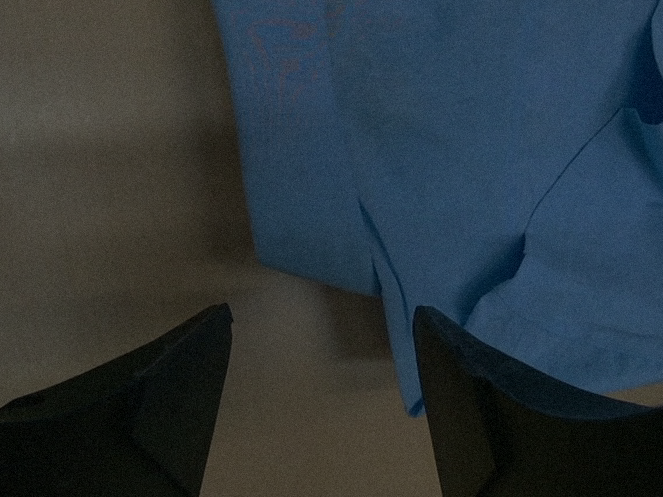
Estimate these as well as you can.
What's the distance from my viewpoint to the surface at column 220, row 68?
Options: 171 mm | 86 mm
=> 171 mm
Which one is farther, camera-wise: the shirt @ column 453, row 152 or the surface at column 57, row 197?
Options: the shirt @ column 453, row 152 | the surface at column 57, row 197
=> the shirt @ column 453, row 152
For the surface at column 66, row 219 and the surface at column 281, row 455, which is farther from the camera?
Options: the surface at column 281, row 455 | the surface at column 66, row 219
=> the surface at column 281, row 455
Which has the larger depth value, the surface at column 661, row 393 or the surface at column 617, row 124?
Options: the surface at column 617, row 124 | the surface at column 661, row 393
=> the surface at column 661, row 393
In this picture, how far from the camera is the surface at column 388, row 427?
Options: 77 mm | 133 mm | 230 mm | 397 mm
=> 230 mm
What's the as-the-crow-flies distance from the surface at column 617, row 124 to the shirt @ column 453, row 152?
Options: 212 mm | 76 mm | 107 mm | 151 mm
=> 107 mm
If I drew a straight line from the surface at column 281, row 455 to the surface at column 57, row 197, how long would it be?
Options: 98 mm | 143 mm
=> 143 mm
